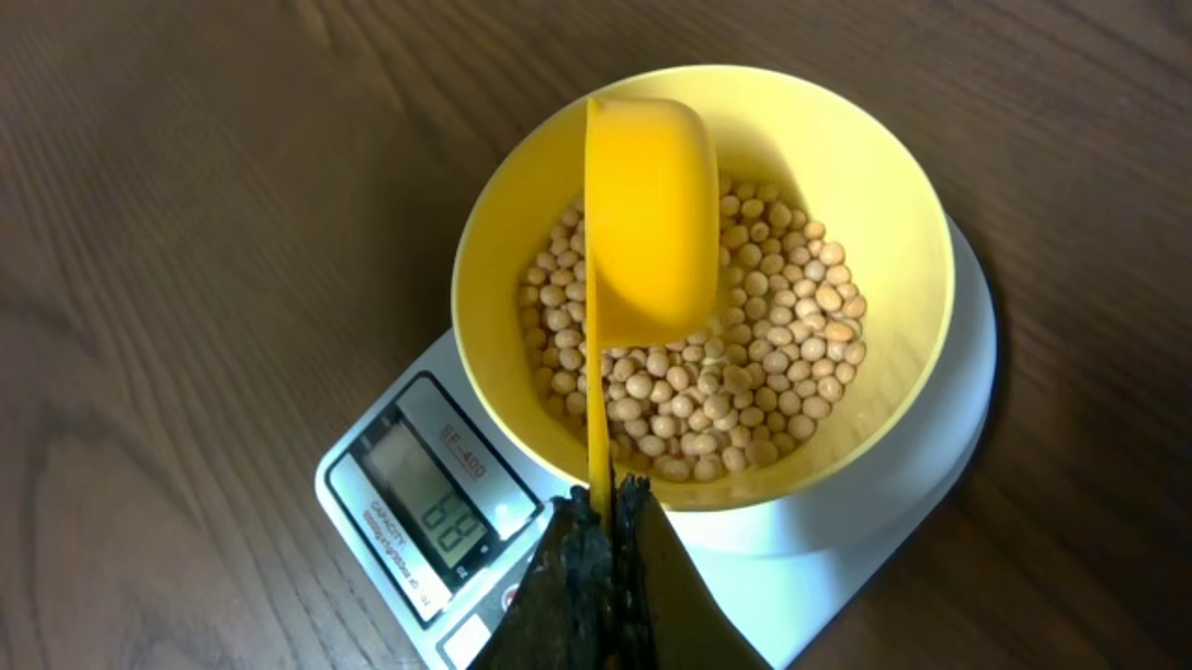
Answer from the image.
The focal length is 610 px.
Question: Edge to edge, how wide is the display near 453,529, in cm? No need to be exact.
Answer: Approximately 2 cm.

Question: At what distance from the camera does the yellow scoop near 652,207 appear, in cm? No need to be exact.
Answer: Its depth is about 12 cm.

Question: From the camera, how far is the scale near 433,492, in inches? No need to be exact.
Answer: 8 in from the camera.

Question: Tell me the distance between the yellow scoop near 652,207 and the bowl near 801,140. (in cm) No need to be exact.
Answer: They're about 7 cm apart.

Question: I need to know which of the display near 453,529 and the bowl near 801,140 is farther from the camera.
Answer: It's the display.

